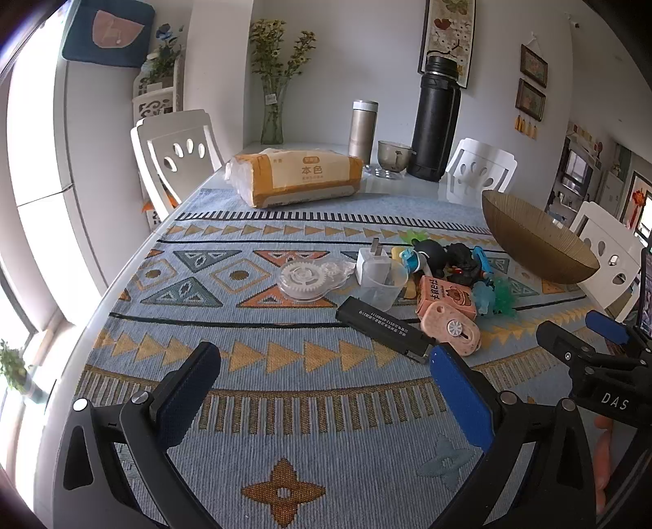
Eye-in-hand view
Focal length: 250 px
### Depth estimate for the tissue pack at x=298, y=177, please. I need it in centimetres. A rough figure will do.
35 cm.

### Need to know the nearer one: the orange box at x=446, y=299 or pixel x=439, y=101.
The orange box at x=446, y=299.

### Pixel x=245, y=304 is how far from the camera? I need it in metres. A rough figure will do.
0.21 m.

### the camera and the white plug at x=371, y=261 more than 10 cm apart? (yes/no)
Yes.

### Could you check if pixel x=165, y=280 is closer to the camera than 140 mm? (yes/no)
No.

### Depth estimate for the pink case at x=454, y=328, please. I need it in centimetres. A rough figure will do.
18 cm.

